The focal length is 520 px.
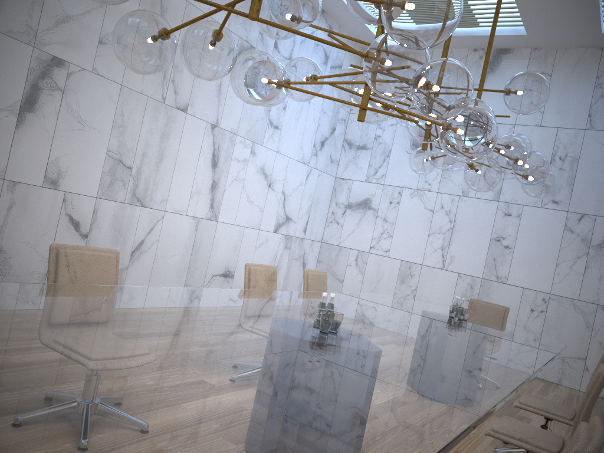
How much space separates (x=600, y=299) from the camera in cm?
742

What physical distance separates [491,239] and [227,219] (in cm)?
415

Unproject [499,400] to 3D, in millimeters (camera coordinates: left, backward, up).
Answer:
(-855, -2268, -756)

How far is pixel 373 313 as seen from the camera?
14.1 feet

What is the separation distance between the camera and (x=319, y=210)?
9.63 meters

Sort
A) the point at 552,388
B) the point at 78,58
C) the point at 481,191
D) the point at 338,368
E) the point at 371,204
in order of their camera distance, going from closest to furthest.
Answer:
the point at 338,368 < the point at 481,191 < the point at 78,58 < the point at 552,388 < the point at 371,204

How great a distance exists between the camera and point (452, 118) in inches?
95.1

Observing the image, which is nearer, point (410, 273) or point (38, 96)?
point (38, 96)

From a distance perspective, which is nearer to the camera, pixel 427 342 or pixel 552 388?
pixel 427 342

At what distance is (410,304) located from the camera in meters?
5.84

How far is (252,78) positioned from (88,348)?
60.5 inches

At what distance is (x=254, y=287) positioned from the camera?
15.2ft

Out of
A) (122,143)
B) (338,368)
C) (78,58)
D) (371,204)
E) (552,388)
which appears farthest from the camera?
(371,204)

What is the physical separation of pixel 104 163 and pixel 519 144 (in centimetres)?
417

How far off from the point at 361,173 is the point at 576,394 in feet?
16.0

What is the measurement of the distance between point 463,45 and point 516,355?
6.56 meters

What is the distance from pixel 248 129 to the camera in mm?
7548

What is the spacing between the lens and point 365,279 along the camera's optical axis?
932 centimetres

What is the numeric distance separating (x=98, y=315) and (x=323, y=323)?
4.01ft

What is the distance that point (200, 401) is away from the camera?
149 cm

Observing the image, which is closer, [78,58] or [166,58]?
[166,58]

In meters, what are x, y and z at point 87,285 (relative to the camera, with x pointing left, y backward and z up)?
(1.16, -2.84, -0.32)

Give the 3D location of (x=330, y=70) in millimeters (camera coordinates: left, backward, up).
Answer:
(-497, -9091, 2712)
